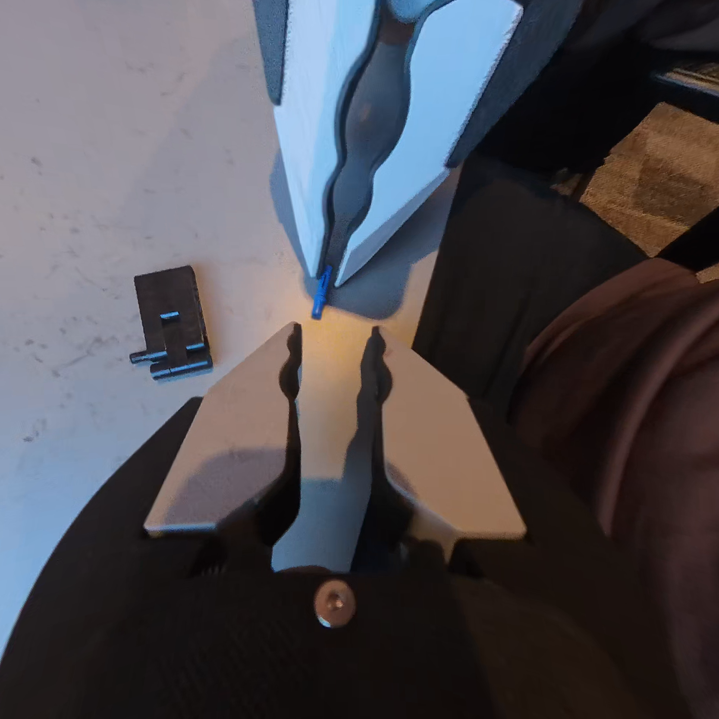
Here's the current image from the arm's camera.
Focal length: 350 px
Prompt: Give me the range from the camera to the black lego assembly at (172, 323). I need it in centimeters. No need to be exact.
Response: 14 centimeters

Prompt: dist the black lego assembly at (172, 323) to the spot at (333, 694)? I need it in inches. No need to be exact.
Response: 6 inches

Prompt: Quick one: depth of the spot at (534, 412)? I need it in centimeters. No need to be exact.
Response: 23 centimeters

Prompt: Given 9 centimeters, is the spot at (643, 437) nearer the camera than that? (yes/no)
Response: no

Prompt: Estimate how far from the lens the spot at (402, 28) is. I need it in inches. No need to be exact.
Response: 7 inches

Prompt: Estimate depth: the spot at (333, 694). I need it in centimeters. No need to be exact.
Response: 4 centimeters

